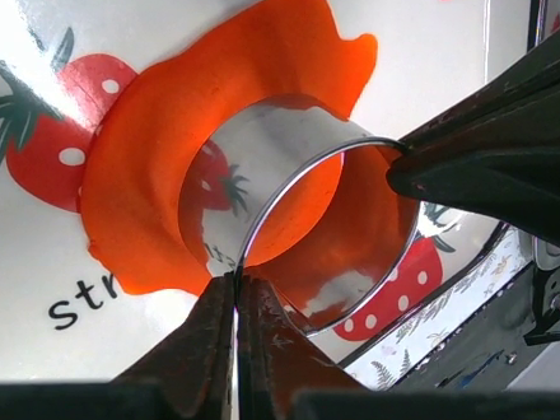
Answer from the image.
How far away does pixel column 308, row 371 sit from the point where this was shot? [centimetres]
The camera is 8.2 cm from pixel column 308, row 371.
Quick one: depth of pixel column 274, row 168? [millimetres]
Roughly 146 mm.
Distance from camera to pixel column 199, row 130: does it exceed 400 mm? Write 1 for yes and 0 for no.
0
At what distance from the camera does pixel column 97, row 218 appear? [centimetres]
Roughly 16.7 cm from the viewpoint.
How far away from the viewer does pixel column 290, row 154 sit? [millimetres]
About 148 mm from the camera.
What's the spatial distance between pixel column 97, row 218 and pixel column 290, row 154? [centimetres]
approx 6.5 cm
